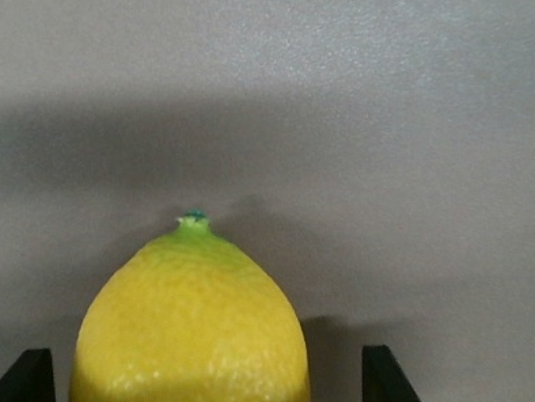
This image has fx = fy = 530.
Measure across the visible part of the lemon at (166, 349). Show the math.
Actual size ~ 5.7 cm
Endpoints: (76, 349), (304, 349)
Apparent size = 304 - 76 = 228 px
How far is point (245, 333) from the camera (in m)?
0.12
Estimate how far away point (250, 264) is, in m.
0.14
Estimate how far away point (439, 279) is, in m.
0.17
